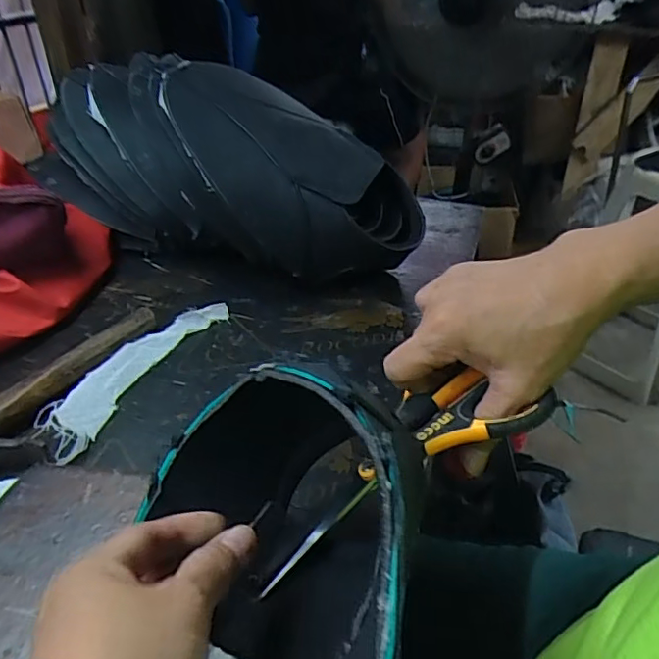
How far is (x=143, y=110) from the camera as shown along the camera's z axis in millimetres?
519

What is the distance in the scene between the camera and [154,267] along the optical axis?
23.46 inches

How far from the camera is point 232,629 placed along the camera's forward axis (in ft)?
0.856

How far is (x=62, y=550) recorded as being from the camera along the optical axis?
306mm

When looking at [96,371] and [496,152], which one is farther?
[496,152]

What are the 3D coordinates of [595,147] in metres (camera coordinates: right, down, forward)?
(0.808, -0.552, 1.728)

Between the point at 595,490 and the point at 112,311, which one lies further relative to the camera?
the point at 595,490

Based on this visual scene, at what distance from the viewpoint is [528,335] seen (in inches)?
11.44

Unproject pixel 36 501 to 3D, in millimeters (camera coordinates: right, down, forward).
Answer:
(-170, 100, 330)

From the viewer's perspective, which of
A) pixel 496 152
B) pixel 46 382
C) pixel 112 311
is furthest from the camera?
pixel 496 152

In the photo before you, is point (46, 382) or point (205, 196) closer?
point (46, 382)

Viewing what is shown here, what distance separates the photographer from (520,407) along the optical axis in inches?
11.83

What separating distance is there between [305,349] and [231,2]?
7.552ft

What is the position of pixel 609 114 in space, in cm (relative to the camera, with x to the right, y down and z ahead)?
(79.7, -61.3, 162.2)

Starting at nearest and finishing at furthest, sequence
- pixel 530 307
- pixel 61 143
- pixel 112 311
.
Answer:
pixel 530 307
pixel 112 311
pixel 61 143

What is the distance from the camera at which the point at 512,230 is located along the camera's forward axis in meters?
1.822

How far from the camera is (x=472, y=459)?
0.318 meters

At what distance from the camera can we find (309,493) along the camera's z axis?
1.175ft

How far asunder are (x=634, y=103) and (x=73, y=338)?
160.1 centimetres

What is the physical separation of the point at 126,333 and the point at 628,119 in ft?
5.390

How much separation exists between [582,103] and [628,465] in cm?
105.1

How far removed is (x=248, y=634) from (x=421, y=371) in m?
0.156

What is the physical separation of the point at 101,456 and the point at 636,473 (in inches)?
48.86
